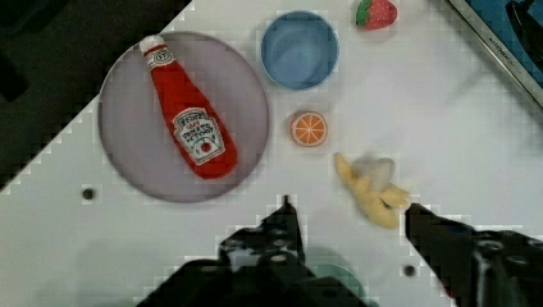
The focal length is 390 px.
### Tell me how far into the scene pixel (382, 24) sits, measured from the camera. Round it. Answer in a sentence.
Pixel (382, 24) has a depth from the camera of 23 inches.

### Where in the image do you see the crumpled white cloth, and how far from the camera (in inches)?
I don't see a crumpled white cloth.

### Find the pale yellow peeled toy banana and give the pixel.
(372, 188)

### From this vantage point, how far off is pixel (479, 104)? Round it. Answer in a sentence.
The distance between the lens and pixel (479, 104) is 23 inches.

